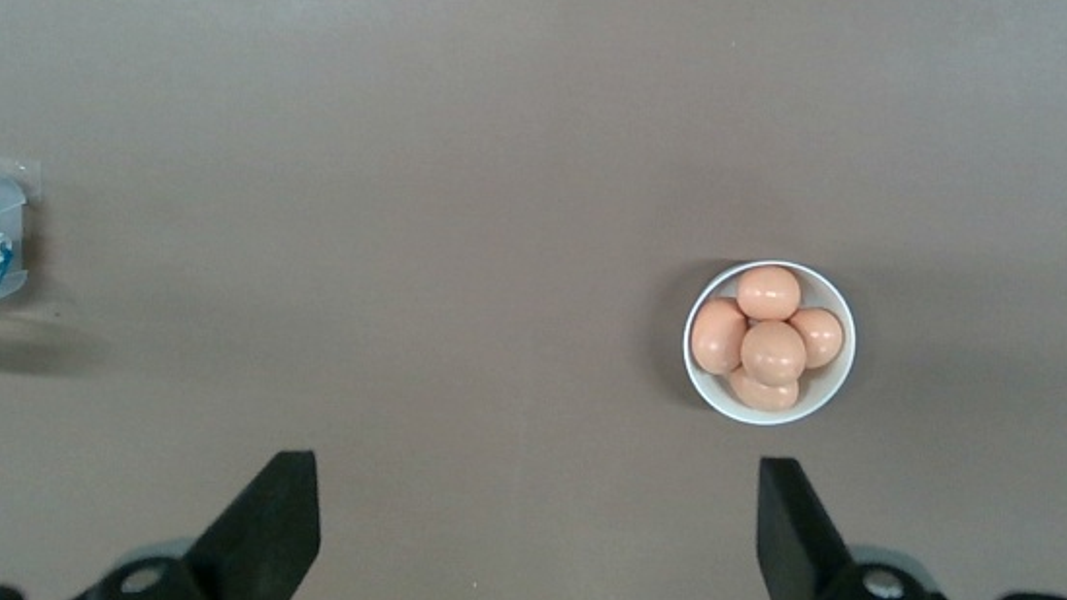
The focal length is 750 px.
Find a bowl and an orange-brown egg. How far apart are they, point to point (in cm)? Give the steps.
Bowl: pixel (819, 385), depth ≈ 52.6 cm
Orange-brown egg: pixel (819, 327), depth ≈ 51.2 cm
Gap in the image plane ≈ 4.4 cm
Depth gap = 52.6 - 51.2 = 1.4 cm
Straight-line distance = sqrt(gap in the image plane^2 + depth gap^2) = sqrt(4.4^2 + 1.4^2) = 4.6 cm
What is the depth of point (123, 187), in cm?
55.3
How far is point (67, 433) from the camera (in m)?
0.583
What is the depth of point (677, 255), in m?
0.554
